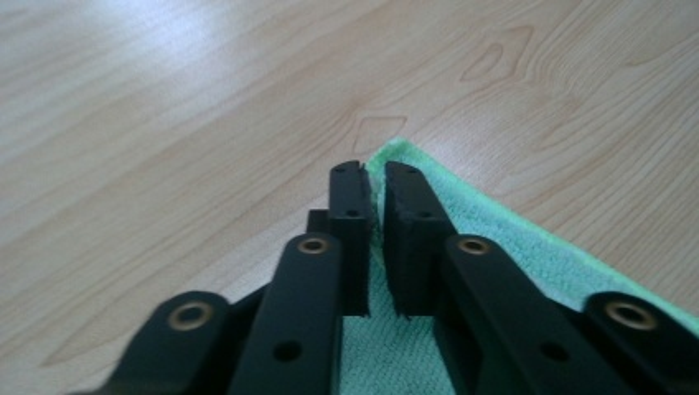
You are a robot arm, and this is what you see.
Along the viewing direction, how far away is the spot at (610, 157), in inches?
6.2 inches.
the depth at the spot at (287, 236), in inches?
5.2 inches.
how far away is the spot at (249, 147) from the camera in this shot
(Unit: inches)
5.9 inches.
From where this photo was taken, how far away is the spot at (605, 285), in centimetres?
11.4 centimetres.
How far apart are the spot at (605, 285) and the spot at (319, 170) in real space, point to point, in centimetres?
10.8 centimetres.
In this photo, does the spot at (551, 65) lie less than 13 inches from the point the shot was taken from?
Yes.
